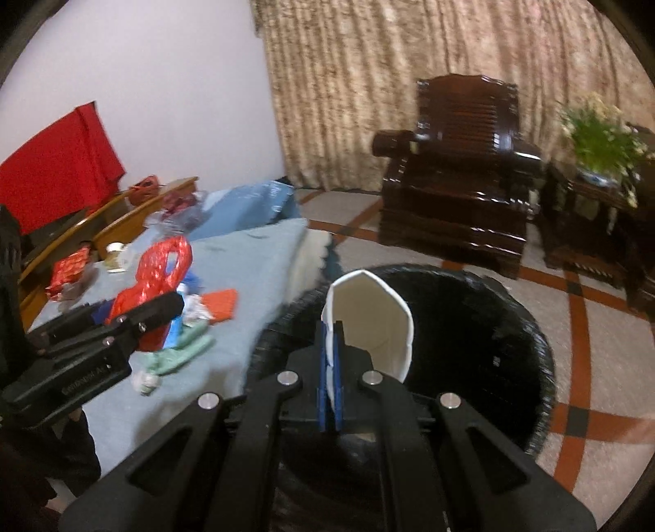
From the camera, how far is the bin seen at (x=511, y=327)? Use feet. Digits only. 0.8
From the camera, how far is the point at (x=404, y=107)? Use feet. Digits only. 5.1
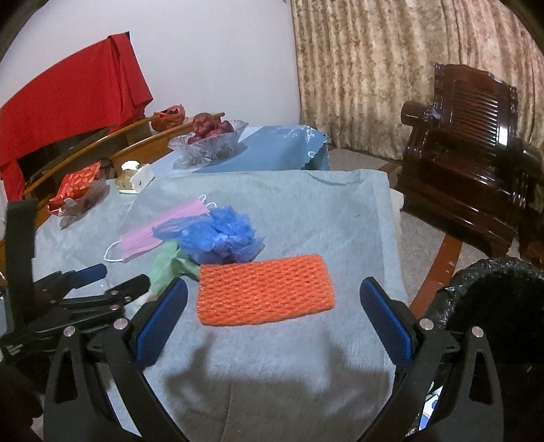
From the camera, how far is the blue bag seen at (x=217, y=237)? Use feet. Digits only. 0.7
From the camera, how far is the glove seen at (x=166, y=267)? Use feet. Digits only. 0.7
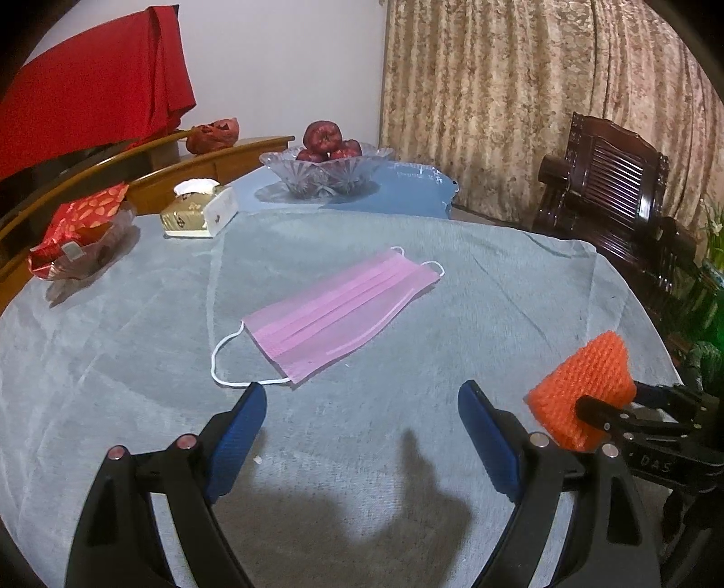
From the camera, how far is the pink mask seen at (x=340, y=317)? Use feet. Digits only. 0.8
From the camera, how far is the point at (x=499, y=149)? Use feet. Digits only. 5.1
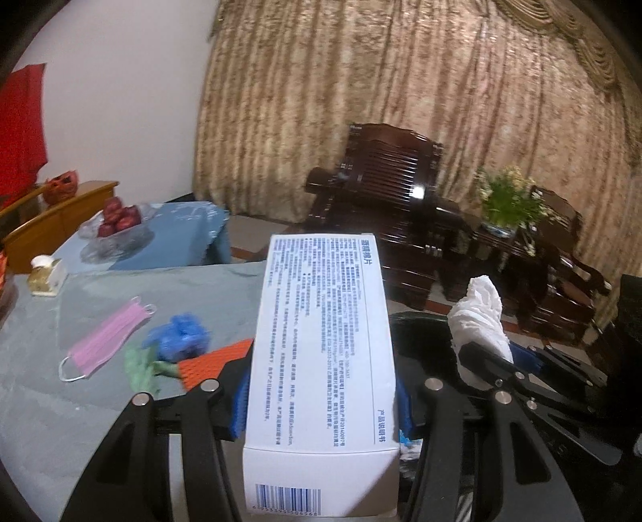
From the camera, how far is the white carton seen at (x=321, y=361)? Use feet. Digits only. 0.3
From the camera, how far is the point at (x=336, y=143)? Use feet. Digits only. 5.8
